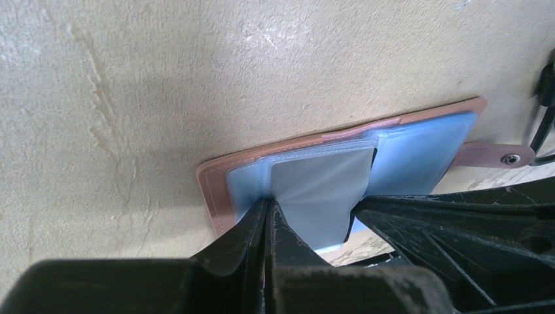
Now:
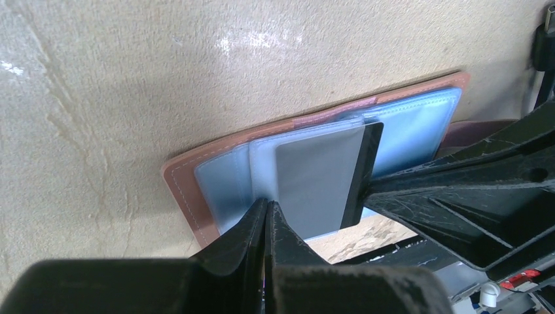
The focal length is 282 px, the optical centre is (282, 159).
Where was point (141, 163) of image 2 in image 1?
[167, 173]
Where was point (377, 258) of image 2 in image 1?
[371, 265]
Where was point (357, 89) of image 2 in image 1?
[374, 114]
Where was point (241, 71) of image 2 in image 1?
[271, 95]
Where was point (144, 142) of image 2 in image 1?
[173, 154]
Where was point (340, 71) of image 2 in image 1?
[360, 98]
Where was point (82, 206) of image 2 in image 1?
[107, 208]
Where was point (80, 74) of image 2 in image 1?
[125, 93]
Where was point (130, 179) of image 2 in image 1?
[155, 186]
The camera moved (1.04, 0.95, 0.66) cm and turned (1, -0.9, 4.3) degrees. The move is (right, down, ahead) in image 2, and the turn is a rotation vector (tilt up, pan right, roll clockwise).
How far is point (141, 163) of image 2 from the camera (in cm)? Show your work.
Same point in image 1: (167, 173)
Lens distortion: small
Without the rotation = (167, 173) rotated by (-1, 0.9, -4.3) degrees = (174, 186)
Disparity in x = 174 − 141 = 33 px
Pixels from centre = 174 − 282 = -108 px
Depth = (focal length × move right − pixels from centre × move ahead) ÷ disparity = (282 × 1.04 − (-108) × 0.66) ÷ 33 = (293.28 − (-71.28)) ÷ 33 = 364.56 ÷ 33 = 11.0 cm
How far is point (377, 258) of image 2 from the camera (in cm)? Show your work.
Same point in image 1: (371, 265)
Lens distortion: small
Without the rotation = (371, 265) rotated by (-1, 0.9, -4.3) degrees = (384, 264)
Disparity in x = 384 − 377 = 7 px, too small to triangulate
Estimated depth ≈ 29.6 cm
